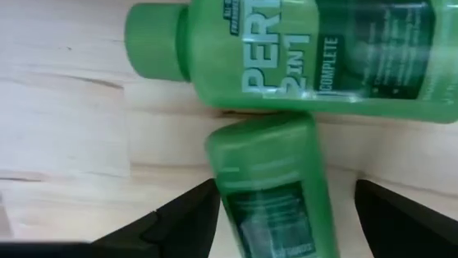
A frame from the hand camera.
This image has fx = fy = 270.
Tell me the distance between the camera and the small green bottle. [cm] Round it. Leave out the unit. 9
